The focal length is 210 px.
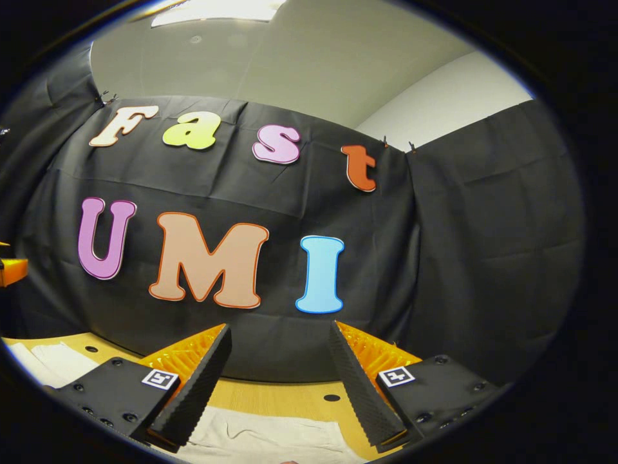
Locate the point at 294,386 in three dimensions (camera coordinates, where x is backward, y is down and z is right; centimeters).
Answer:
(-55.1, 63.6, -2.5)

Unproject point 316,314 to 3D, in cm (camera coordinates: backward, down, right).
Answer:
(-63.6, 30.7, 3.2)

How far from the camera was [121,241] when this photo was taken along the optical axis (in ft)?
1.51

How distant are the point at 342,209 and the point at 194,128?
0.69 meters

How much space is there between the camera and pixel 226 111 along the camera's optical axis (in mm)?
684

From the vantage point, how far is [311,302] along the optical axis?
643 millimetres

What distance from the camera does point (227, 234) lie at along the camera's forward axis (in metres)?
0.59

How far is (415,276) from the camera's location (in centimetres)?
89.4

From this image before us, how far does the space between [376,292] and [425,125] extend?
4.672 feet

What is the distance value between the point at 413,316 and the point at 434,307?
4.68 inches

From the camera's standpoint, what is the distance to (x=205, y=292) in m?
0.54

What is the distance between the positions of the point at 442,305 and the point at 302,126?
110.1 cm

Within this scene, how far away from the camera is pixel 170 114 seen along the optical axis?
580 millimetres

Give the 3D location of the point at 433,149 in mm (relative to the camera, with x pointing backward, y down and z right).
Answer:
(-980, -548, 762)

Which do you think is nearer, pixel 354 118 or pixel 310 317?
pixel 310 317

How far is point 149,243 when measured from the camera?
0.50 metres

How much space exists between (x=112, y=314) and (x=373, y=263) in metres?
1.02

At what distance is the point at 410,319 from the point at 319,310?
0.54 m

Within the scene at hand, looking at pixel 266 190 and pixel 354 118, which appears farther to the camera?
pixel 354 118

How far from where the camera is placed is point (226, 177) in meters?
0.64

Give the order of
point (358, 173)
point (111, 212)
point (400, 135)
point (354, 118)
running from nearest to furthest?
point (111, 212)
point (358, 173)
point (400, 135)
point (354, 118)

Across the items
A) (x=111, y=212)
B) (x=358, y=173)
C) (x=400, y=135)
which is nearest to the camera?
(x=111, y=212)

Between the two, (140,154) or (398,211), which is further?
(398,211)
